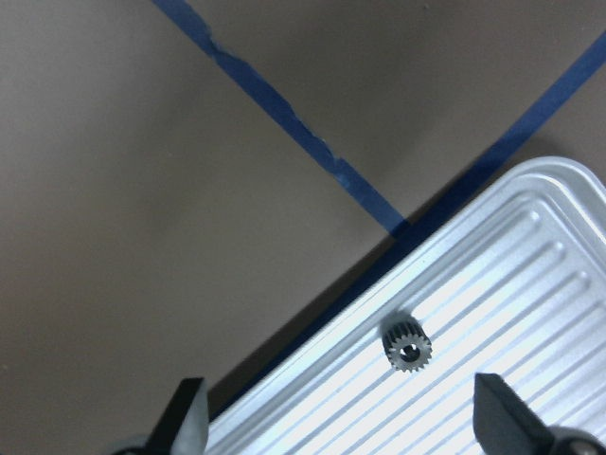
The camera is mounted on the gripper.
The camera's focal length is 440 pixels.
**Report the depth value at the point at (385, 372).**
Around 222 millimetres

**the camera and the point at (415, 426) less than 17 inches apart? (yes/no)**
Yes

